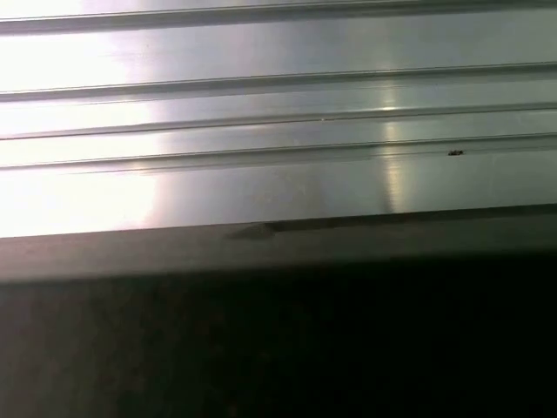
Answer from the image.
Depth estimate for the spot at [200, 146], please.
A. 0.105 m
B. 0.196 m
B

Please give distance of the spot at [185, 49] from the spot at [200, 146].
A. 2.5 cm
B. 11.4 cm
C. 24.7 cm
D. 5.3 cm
D

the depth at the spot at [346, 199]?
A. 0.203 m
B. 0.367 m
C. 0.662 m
A

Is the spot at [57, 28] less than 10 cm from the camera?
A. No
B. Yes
A

